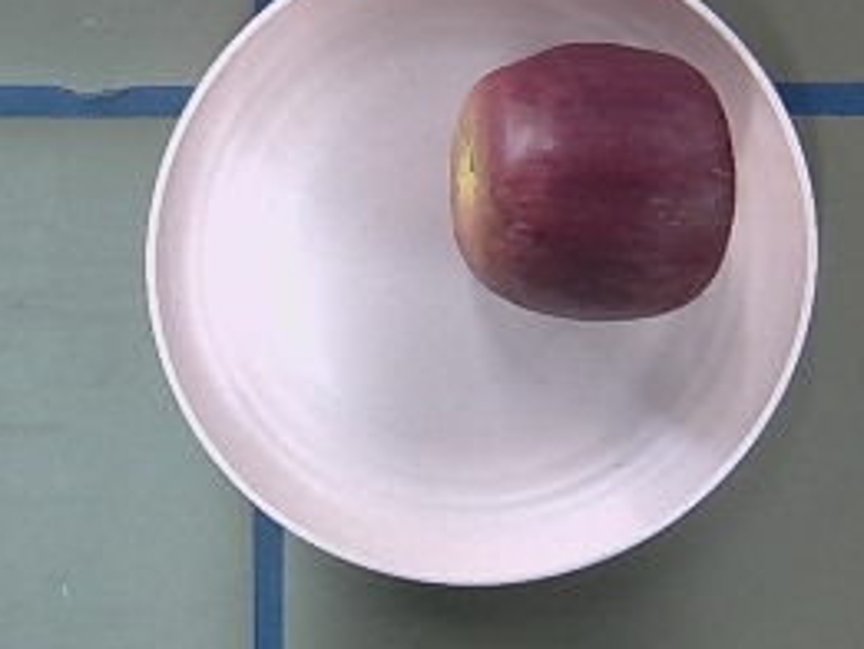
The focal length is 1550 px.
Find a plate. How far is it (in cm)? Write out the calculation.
Pixel: (428, 428)
Endpoints: (147, 256), (816, 256)
Apparent size = 816 − 147 = 669 px
Real size ≈ 19.6 cm
Depth = focal length × real size ÷ apparent size = 1550 × 19.6 ÷ 669 = 45.4 cm
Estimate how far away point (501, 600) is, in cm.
50.5
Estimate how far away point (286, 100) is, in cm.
46.1
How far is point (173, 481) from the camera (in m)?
0.499
